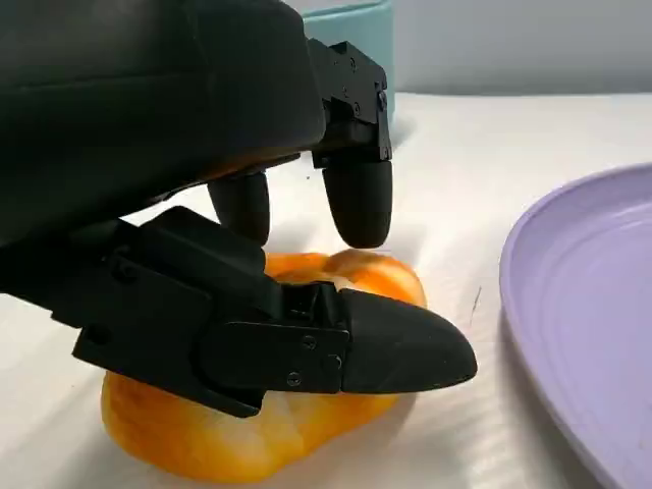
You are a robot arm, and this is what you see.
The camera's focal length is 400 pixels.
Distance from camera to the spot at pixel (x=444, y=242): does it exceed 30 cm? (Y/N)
N.

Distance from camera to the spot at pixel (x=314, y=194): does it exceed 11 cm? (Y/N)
Y.

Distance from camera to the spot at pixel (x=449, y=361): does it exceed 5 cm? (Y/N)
Y.

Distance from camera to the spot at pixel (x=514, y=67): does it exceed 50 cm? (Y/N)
N.

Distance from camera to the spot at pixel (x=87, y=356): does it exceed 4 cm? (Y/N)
Y.

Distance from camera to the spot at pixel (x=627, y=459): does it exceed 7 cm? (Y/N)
Y.

